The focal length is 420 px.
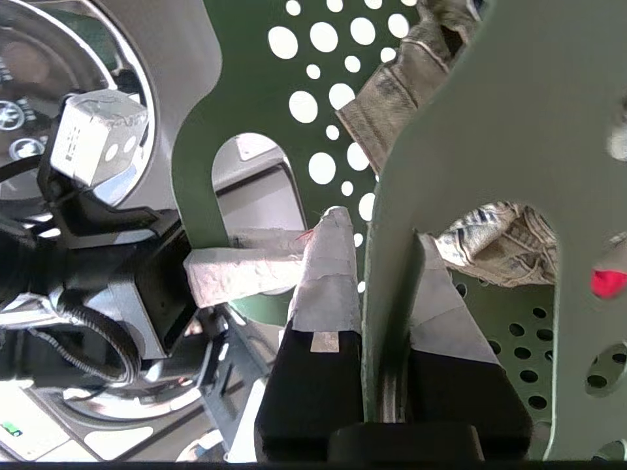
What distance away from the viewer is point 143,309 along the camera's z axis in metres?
0.211

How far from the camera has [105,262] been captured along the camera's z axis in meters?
0.227

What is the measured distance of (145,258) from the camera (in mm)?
219

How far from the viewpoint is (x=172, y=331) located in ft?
0.741

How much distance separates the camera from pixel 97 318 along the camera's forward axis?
21.7cm

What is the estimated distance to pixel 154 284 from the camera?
0.217 m

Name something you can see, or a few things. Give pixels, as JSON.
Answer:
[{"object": "chrome-ringed round door", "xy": [10, 79]}]
